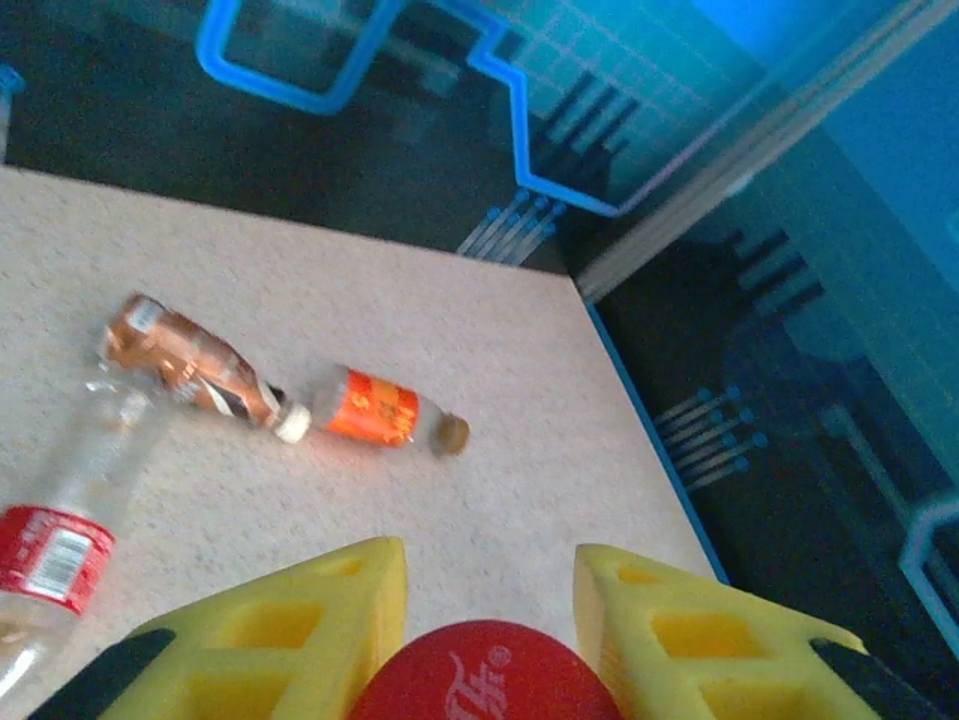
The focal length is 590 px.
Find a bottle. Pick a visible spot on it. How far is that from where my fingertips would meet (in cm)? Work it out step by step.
Where the fingertips would meet: pixel (487, 573), depth ≈ 9.3 cm
Bottle: pixel (207, 375), depth ≈ 43.7 cm
Ahead = object depth - fingertip depth = 43.7 - 9.3 = 34.4 cm
Right of the fingertips ≈ -20.6 cm
Down from the fingertips ≈ -2.2 cm
Straight-line distance = √(ahead² + right² + down²) = √(34.4² + (-20.6)² + (-2.2)²) = 40.2 cm
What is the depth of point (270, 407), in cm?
47.0
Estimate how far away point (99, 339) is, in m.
0.450
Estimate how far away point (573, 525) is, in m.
0.667
